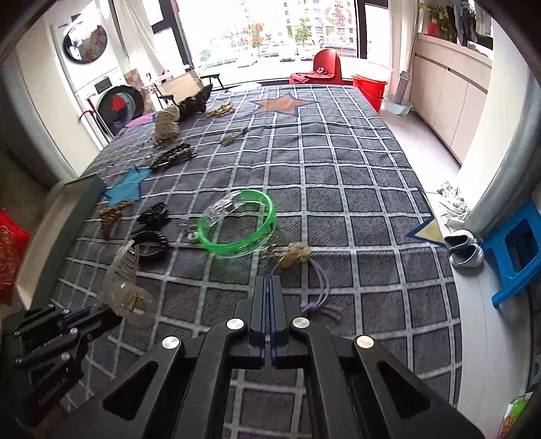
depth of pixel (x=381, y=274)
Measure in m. Roughly 0.155m.
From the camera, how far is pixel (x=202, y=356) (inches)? 2.3in, roughly.
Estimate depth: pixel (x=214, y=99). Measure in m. 0.479m from the camera.
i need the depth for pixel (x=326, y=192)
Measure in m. 0.214m from the camera.
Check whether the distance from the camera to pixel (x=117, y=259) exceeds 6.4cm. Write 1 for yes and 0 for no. 1
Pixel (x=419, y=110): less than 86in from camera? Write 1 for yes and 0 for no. 1
